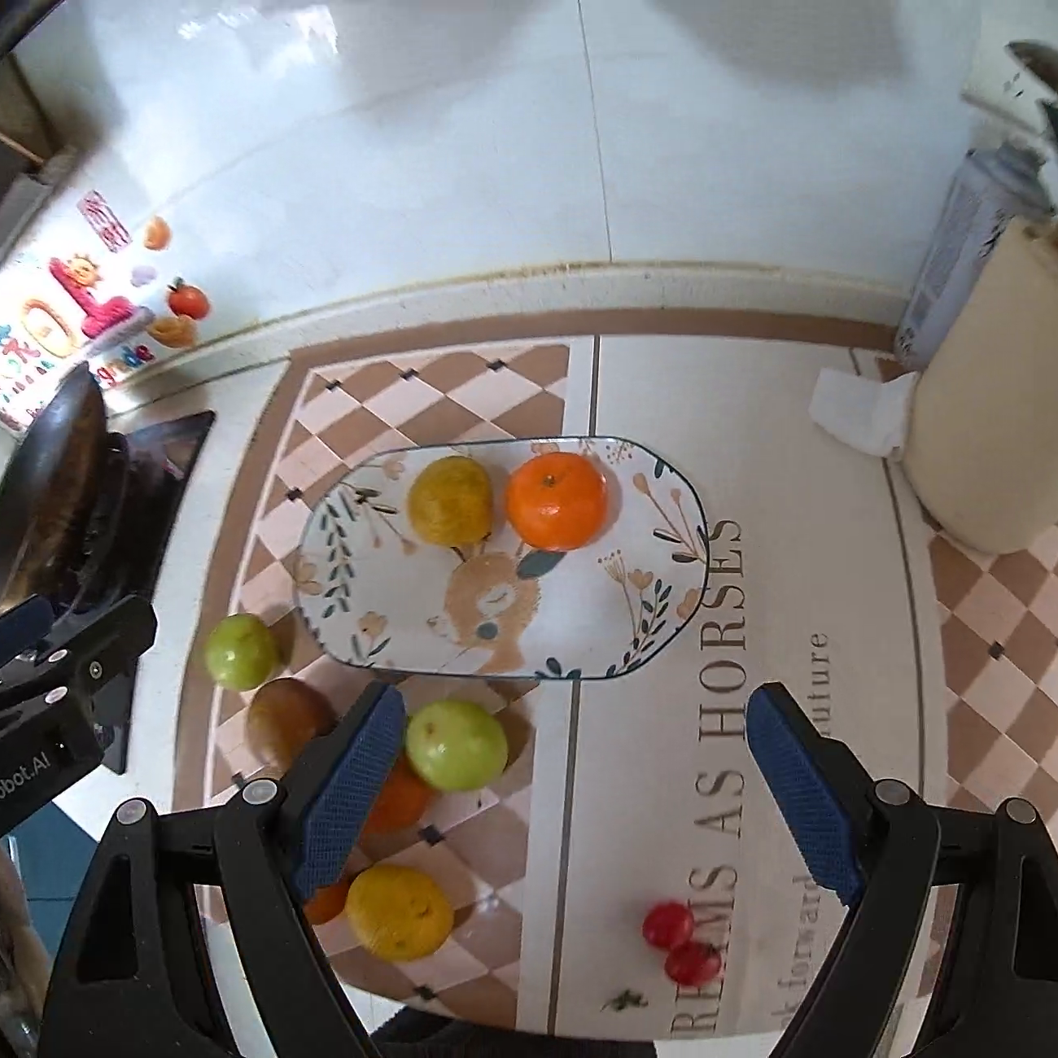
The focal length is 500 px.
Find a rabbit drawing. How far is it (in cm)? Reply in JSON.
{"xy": [491, 605], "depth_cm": 31.1}
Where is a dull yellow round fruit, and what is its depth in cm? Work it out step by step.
Position in the image: (448, 499)
Endpoints: (444, 456), (456, 548)
Span in the image = sqrt((456 - 444)^2 + (548 - 456)^2) = 93 px
Real span: about 5.6 cm
Depth = focal length * real span / span in the image = 500 * 5.6 / 93 = 30.1 cm
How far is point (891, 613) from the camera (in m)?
0.282
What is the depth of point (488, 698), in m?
0.296
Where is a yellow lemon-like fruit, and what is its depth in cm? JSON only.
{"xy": [400, 911], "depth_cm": 20.3}
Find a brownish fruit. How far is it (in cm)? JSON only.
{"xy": [283, 719], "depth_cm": 24.9}
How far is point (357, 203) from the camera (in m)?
0.305
